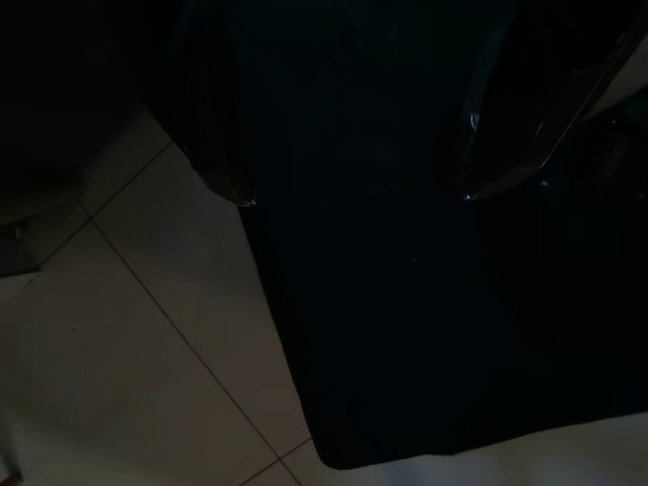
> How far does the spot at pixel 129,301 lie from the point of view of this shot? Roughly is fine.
Close to 77 centimeters.
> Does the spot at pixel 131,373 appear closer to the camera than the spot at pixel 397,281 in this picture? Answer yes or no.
No.
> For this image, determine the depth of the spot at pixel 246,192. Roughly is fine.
Its depth is about 11 centimeters.
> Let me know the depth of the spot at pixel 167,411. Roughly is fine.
The depth is 78 centimeters.
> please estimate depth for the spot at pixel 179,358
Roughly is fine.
Maybe 77 centimeters.
